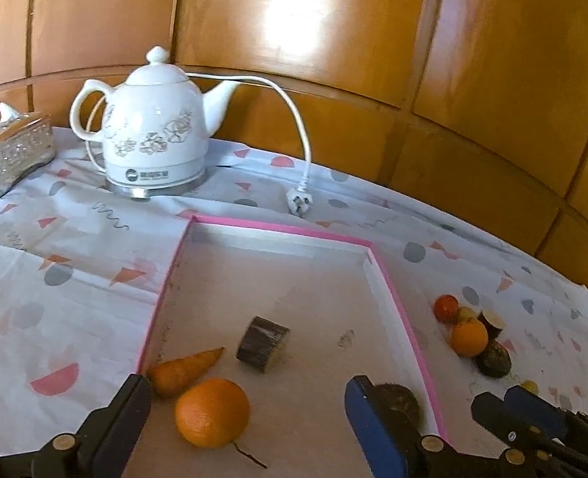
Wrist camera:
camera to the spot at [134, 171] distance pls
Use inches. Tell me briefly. About 13.8 in.
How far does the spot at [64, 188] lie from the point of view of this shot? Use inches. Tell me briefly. Somewhere near 13.5 in.
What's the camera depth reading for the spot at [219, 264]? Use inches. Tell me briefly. Estimated at 11.0 in.
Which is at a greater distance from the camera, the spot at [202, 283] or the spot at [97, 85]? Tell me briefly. Farther: the spot at [97, 85]
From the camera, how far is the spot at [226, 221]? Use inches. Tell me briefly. Close to 12.0 in.
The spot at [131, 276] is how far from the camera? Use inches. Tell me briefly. About 9.6 in.
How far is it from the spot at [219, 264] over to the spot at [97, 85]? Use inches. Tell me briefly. About 11.8 in.
